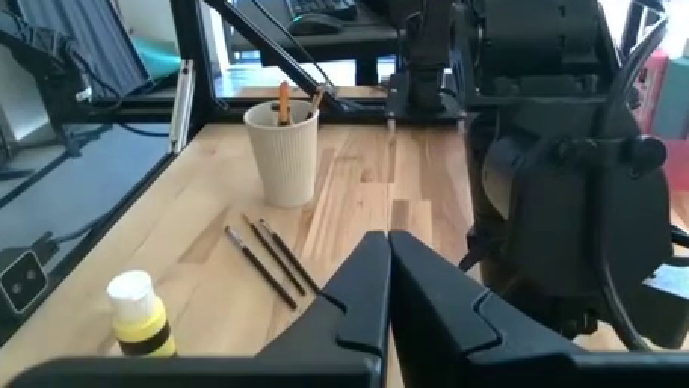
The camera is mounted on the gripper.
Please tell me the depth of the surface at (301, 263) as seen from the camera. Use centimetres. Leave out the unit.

49.1

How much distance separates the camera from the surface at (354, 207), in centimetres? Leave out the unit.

57.2

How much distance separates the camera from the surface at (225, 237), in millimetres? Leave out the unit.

535

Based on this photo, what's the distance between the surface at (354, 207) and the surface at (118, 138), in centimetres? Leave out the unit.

269.7

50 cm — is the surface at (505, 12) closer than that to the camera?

Yes.

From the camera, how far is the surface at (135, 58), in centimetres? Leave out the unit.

336.2

